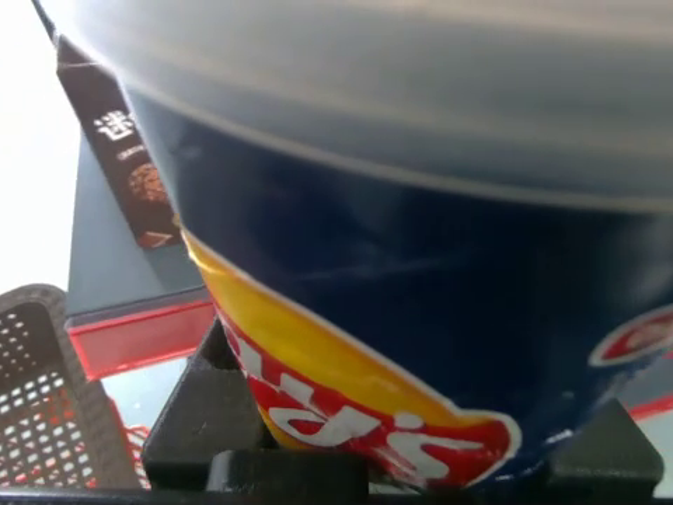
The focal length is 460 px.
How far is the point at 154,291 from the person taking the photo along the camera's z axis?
308mm

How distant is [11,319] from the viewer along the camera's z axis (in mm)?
427

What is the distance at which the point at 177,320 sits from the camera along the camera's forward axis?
1.003ft

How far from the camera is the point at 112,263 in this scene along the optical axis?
1.060ft

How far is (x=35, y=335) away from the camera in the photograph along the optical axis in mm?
443

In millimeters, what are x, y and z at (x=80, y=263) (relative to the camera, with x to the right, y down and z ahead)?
(-181, 7, 323)

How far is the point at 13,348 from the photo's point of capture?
440 millimetres

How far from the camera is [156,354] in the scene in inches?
12.20

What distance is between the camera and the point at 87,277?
1.031 feet

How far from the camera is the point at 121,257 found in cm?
32.6
